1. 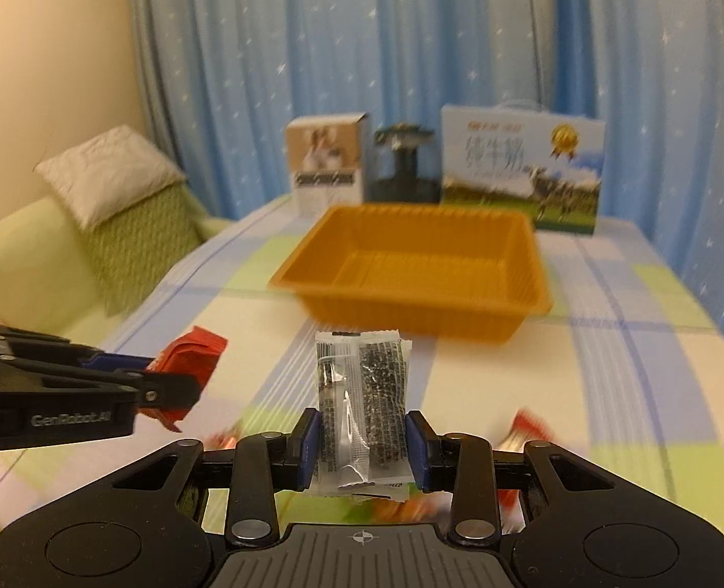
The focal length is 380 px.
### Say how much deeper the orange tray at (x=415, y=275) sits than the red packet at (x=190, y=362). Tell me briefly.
Depth difference is 11.6 in.

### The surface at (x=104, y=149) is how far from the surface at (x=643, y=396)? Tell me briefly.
About 61.0 in, straight-line.

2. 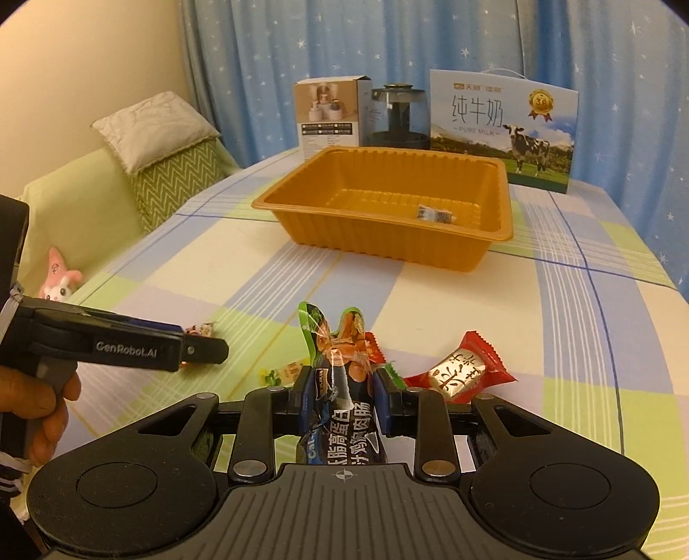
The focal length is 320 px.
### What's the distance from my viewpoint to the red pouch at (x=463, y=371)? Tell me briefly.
I'd estimate 7.3 in.

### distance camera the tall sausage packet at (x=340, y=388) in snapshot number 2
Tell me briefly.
Maybe 5.0 in.

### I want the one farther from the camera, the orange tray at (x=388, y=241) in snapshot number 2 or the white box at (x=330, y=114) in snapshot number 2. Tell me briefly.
Probably the white box.

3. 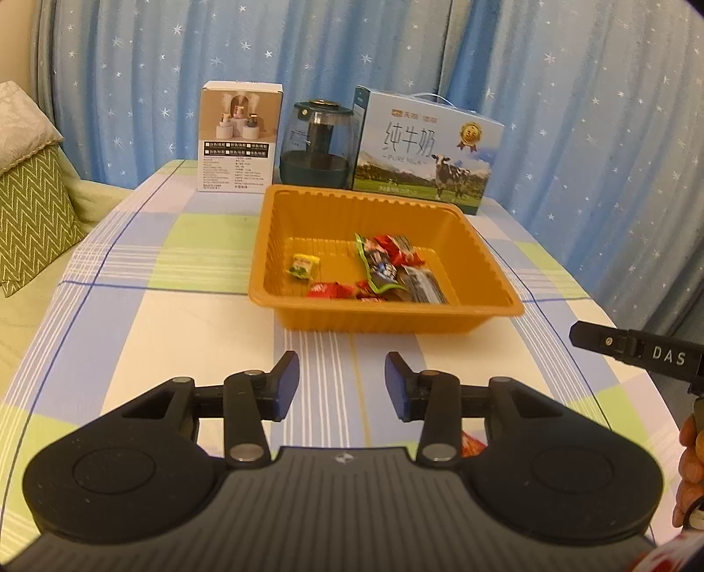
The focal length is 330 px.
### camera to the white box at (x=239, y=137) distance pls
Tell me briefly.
19.1 in, roughly.

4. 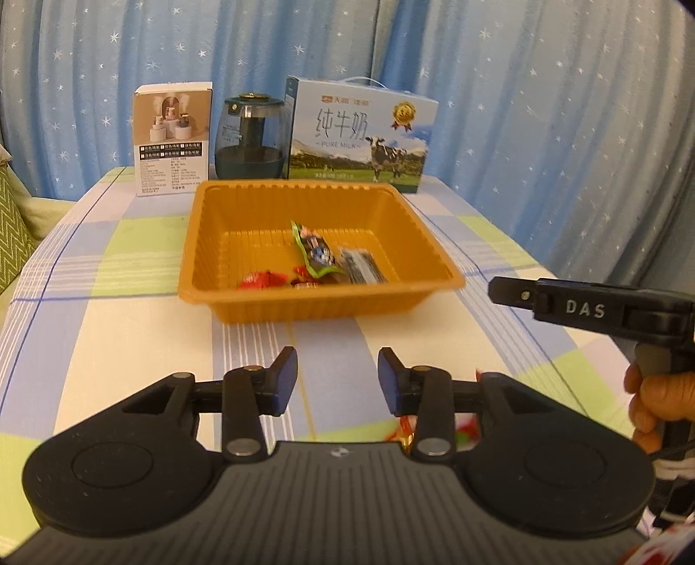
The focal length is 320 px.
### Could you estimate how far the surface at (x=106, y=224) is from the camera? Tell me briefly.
About 15.6 in from the camera.

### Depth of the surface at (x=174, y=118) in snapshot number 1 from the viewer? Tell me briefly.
Around 51.6 in.

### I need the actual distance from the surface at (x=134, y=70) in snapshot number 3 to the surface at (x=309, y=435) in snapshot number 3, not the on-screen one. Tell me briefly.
It comes to 45.8 in.

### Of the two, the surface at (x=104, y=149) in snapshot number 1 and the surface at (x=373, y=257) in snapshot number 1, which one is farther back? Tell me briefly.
That would be the surface at (x=104, y=149) in snapshot number 1.

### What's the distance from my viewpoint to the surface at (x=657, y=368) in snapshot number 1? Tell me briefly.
About 12.0 in from the camera.

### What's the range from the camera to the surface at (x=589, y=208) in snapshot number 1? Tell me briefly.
22.1 in or so.

